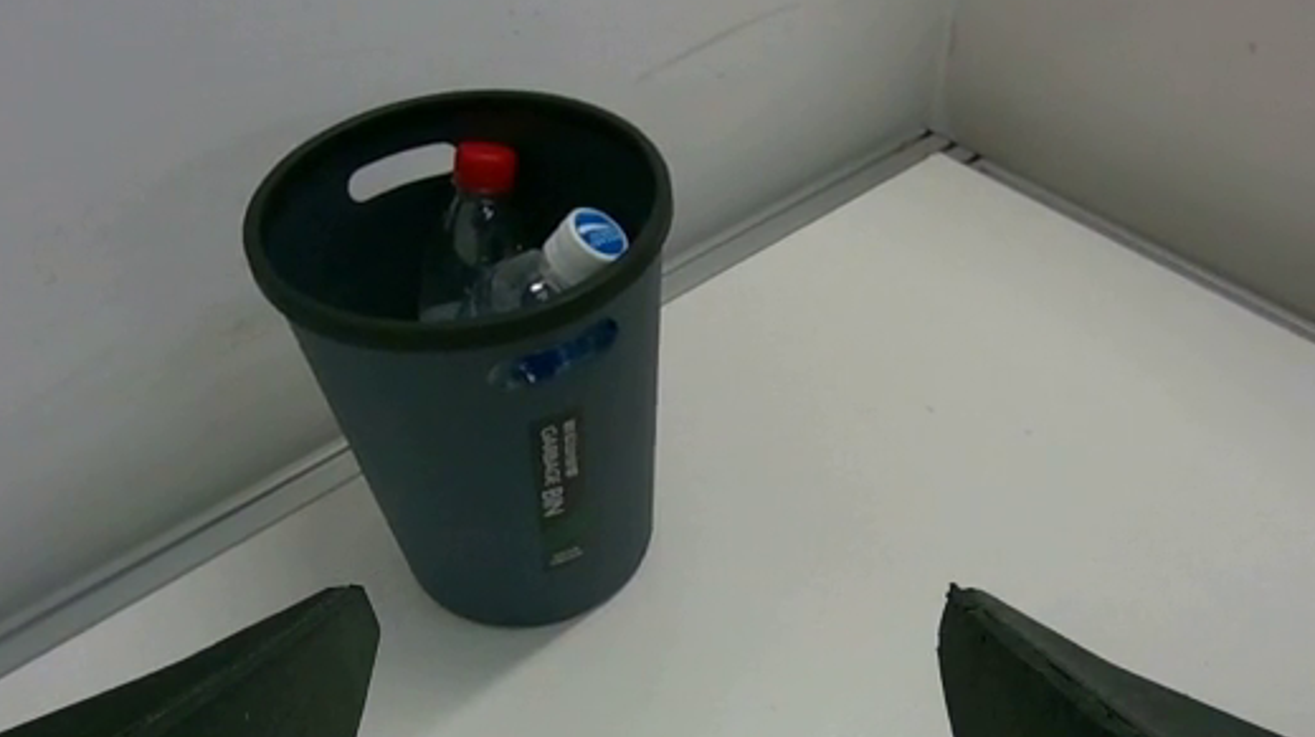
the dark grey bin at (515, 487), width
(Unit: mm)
Roughly 171 mm.
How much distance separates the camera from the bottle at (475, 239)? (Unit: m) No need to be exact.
0.53 m or so.
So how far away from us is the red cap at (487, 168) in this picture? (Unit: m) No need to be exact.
I'd estimate 0.52 m.
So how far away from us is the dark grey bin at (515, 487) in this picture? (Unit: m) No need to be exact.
0.48 m or so.
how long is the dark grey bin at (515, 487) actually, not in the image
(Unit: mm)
I make the dark grey bin at (515, 487) about 282 mm.
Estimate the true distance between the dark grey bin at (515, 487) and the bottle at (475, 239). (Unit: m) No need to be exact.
Straight line: 0.15 m.
